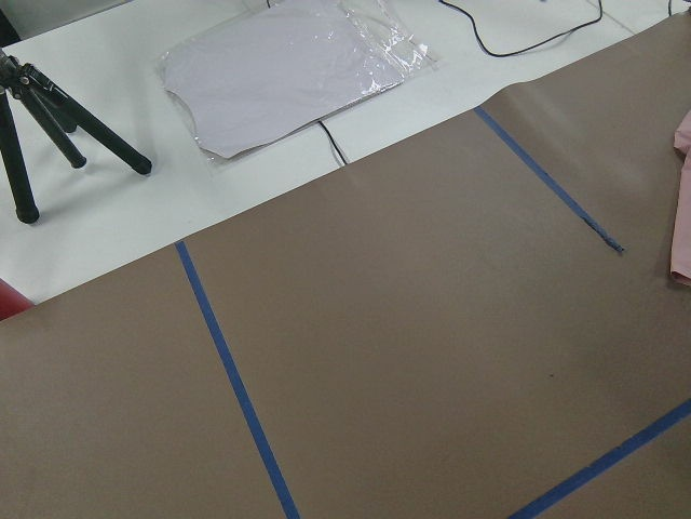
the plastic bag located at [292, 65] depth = 848 millimeters
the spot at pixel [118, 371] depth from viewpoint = 491 millimeters
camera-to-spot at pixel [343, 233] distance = 555 millimeters
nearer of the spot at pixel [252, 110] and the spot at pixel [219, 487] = the spot at pixel [219, 487]
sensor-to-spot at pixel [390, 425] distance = 446 millimeters
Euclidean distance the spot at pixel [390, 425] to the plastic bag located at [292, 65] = 637 millimeters
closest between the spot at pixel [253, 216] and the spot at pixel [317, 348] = the spot at pixel [317, 348]
